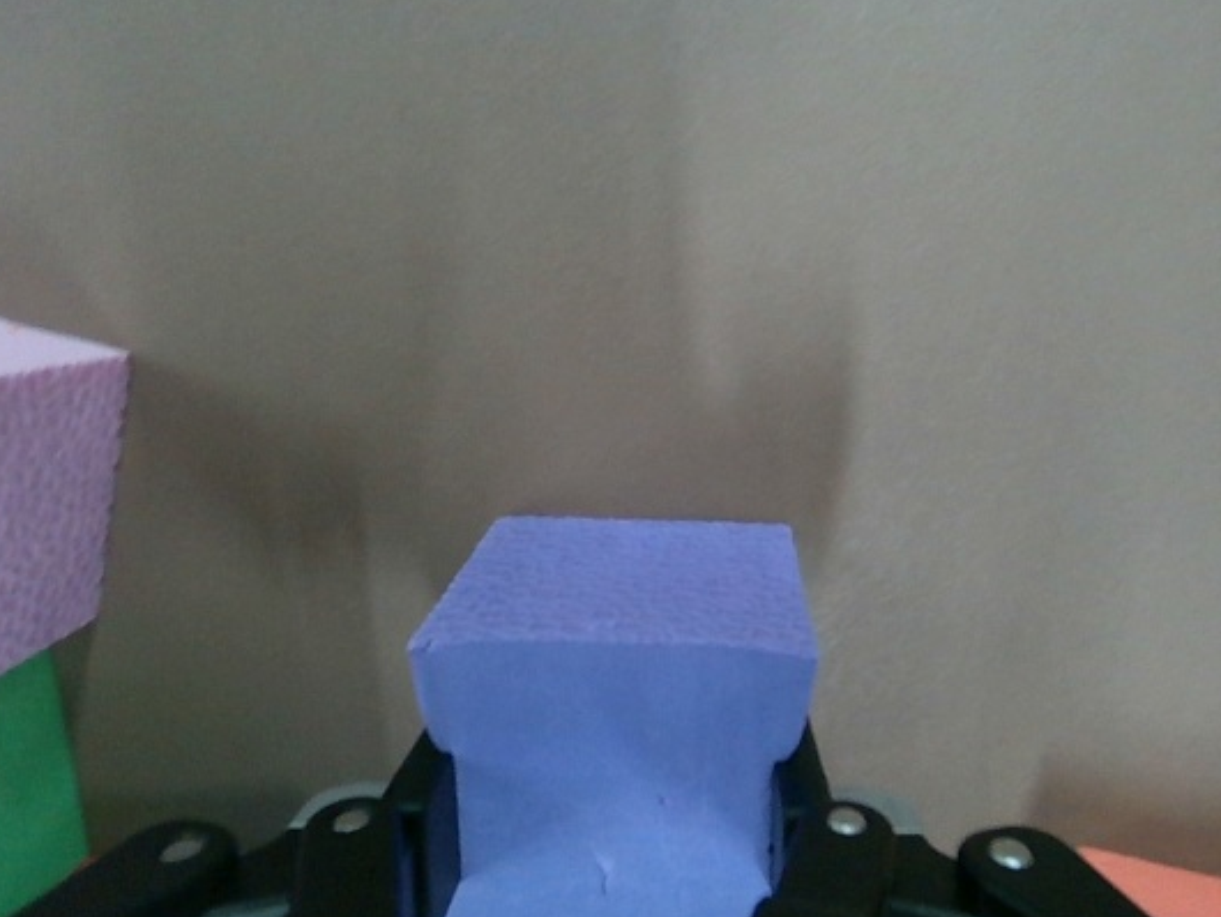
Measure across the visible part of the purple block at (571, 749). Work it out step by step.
True span ≈ 5.2 cm
Opposite edges: (445, 749), (791, 749)
Apparent span = 791 - 445 = 346 px
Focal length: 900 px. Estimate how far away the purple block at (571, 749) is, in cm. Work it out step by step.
Depth = focal length * true span / apparent span = 900 * 5.2 / 346 = 13.5 cm
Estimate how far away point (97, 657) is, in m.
0.193
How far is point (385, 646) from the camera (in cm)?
19.1
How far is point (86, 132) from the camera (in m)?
0.170
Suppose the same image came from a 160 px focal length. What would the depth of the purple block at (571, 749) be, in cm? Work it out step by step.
Depth = focal length * true span / apparent span = 160 * 5.2 / 346 = 2.4 cm
